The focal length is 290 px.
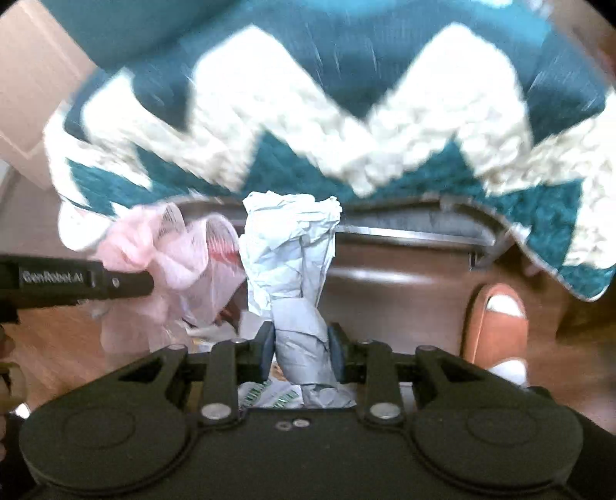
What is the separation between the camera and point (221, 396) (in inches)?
2.45

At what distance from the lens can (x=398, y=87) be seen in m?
0.153

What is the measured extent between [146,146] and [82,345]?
2.070 feet

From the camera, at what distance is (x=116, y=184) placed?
1.052 ft

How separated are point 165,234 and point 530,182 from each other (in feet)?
1.073

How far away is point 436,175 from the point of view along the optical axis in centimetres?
22.9

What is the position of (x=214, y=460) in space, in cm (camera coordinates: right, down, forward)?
(-1.7, 3.7, 4.1)

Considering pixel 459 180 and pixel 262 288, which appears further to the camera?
pixel 459 180

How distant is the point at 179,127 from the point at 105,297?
0.163m

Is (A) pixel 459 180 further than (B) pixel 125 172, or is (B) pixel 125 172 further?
(B) pixel 125 172

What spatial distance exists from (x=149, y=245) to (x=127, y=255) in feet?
0.057

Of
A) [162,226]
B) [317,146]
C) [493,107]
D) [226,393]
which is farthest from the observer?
[317,146]

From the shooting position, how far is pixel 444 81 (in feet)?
0.459

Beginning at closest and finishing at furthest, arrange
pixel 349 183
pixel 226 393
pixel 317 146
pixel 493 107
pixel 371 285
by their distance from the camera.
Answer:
pixel 226 393 < pixel 493 107 < pixel 317 146 < pixel 349 183 < pixel 371 285

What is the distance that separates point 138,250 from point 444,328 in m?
0.445

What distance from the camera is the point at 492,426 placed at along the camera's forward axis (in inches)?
1.73

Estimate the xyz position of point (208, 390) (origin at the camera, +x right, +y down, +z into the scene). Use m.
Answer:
(-0.024, 0.033, 0.064)

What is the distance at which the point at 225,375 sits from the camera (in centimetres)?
7.3

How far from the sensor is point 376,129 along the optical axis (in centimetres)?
19.0

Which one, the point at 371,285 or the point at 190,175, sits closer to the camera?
the point at 190,175

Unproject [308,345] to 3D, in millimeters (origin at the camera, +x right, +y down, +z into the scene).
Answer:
(2, 40, 133)

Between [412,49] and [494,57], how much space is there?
5.8 centimetres

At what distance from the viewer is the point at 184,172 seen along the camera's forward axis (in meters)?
0.283
